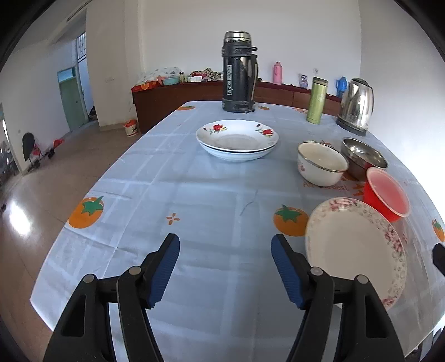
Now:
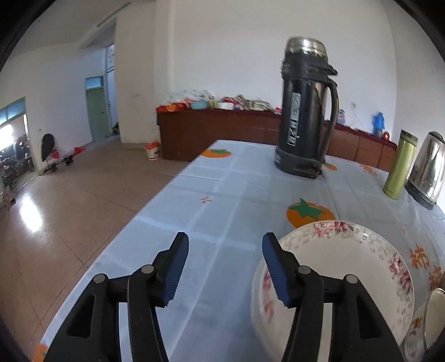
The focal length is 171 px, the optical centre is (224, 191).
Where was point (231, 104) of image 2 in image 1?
[200, 77]
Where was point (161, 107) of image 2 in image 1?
[135, 87]
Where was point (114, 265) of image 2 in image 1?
[135, 151]
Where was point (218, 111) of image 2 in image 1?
[188, 84]
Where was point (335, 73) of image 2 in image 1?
[256, 49]
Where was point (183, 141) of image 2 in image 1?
[158, 114]
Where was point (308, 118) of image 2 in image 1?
[239, 78]
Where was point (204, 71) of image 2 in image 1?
[173, 50]
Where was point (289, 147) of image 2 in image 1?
[228, 96]
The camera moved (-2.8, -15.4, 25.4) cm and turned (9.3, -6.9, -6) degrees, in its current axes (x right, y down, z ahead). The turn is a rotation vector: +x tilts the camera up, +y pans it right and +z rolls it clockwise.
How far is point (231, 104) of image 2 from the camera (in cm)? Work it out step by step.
Match in image 1: (200, 77)
Lens distortion: too large to triangulate
Estimated depth ≈ 208.2 cm
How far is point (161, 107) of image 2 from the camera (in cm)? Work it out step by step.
Match in image 1: (135, 87)
Lens distortion: too large to triangulate
Estimated depth ≈ 214.9 cm
